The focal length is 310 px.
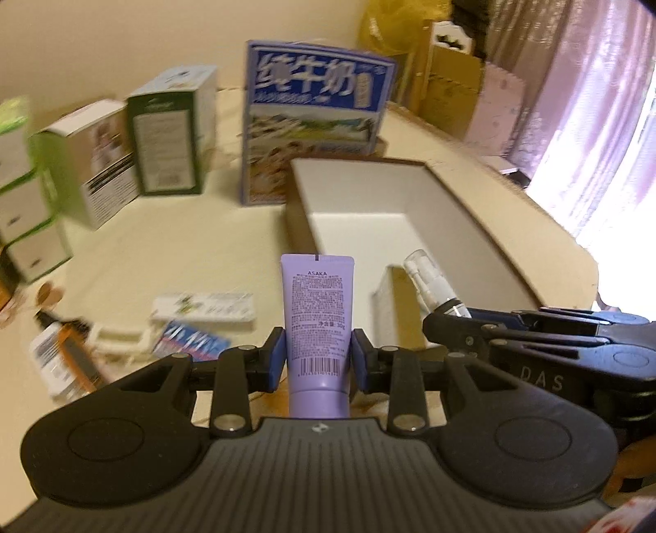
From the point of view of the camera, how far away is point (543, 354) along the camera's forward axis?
0.094 metres

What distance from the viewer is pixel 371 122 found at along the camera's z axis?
468 mm

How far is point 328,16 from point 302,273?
1.355 meters

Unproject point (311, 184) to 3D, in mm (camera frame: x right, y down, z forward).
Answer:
(-12, -122, 488)

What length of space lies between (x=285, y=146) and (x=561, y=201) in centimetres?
163.7

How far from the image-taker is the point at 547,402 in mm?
55

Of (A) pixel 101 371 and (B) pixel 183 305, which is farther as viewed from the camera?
(B) pixel 183 305

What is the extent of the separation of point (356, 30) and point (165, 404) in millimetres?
1531

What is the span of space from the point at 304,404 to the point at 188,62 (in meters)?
1.208

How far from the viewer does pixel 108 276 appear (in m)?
0.369

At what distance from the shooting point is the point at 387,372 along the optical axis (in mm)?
101

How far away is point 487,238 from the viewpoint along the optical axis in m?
0.373

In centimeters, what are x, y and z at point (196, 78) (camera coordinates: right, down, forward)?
(-22.9, -33.9, 46.5)

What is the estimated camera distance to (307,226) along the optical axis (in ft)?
1.107

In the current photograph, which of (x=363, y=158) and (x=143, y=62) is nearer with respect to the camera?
(x=363, y=158)

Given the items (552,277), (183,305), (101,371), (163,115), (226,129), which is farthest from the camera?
(226,129)

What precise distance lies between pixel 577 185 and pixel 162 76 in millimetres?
1849

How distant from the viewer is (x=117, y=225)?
1.457 ft

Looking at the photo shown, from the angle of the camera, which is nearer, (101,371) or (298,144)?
(101,371)

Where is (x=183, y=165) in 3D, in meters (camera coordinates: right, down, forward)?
(-0.240, -0.167, 0.486)

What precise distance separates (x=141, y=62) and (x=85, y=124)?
2.401ft

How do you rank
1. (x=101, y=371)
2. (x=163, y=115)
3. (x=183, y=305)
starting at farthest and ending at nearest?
(x=163, y=115) → (x=183, y=305) → (x=101, y=371)

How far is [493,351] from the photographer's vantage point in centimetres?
11.6
